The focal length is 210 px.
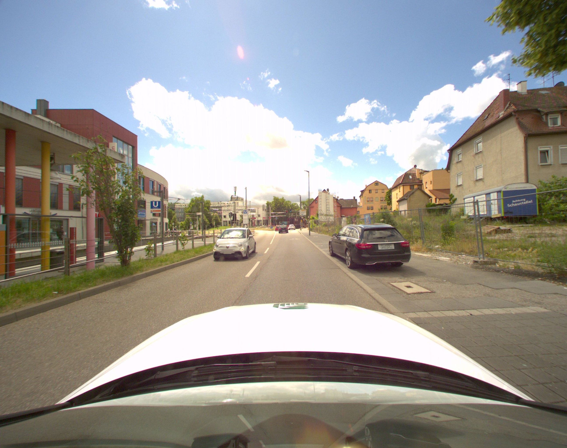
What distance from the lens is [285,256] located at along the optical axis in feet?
35.2

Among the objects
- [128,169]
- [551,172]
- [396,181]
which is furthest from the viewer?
[396,181]

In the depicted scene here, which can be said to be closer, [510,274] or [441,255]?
[510,274]

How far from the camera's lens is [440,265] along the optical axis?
6913mm

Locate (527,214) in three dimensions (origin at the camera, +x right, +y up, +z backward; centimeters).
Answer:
(1819, 61, -1607)

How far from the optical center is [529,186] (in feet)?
52.6

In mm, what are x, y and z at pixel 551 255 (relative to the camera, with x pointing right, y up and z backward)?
(5887, -711, -4724)

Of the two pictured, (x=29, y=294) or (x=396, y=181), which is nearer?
(x=29, y=294)

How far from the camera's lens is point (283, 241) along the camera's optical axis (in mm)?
21125

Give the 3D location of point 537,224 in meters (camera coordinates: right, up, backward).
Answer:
(18.17, -0.13, -15.41)

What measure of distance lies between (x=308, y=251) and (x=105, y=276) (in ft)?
28.8

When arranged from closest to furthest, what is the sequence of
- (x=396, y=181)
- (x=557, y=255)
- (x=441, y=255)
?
1. (x=557, y=255)
2. (x=441, y=255)
3. (x=396, y=181)

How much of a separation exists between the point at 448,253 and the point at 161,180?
4952 centimetres

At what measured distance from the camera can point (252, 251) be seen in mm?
11560

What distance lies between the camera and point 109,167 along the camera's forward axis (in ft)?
21.8

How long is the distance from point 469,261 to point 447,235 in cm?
420

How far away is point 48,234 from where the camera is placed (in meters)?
8.11

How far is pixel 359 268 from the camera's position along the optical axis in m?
6.63

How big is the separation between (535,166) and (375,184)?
204 feet

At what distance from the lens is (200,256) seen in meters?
10.4

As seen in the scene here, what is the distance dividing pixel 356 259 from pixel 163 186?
49707 millimetres

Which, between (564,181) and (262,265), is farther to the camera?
(564,181)

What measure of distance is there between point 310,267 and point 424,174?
62967 millimetres
